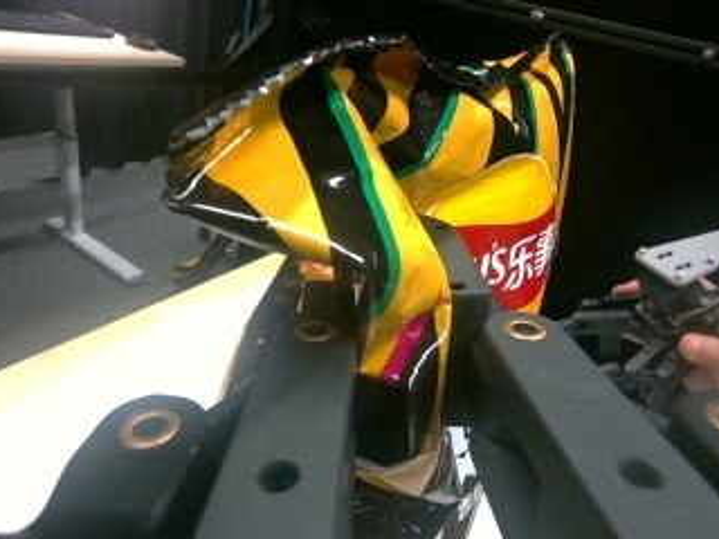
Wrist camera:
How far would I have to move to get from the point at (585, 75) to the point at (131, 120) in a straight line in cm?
Around 202 centimeters
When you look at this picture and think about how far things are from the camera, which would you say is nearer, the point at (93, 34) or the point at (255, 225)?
The point at (255, 225)
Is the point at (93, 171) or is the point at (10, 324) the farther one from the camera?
The point at (93, 171)
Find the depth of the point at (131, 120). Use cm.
Around 229 centimeters
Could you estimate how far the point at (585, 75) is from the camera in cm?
Around 104 centimeters
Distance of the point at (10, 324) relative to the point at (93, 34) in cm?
Around 85 centimeters
